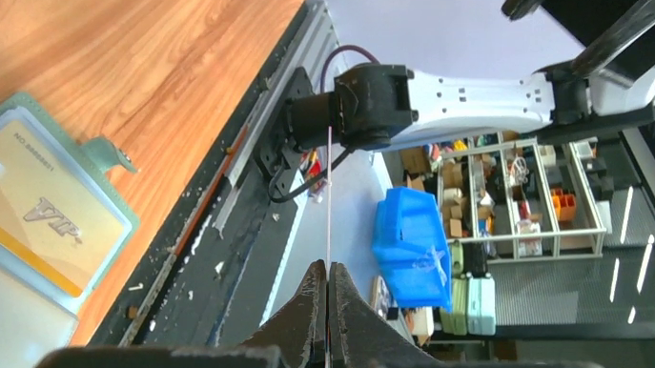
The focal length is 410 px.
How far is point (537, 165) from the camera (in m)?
4.83
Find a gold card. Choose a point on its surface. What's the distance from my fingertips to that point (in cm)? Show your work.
Where the fingertips would meet: at (327, 267), depth ≈ 14.9 cm
Gold card: at (10, 190), depth ≈ 20.3 cm
Forward = object depth − fingertip depth = 20.3 − 14.9 = 5.4 cm
Right of the fingertips ≈ -15.8 cm
Down from the fingertips ≈ -3.2 cm
Straight-line distance = √(forward² + right² + down²) = √(5.4² + (-15.8)² + (-3.2)²) = 17.0 cm
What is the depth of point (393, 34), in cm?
72.1
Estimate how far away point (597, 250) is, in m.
4.26
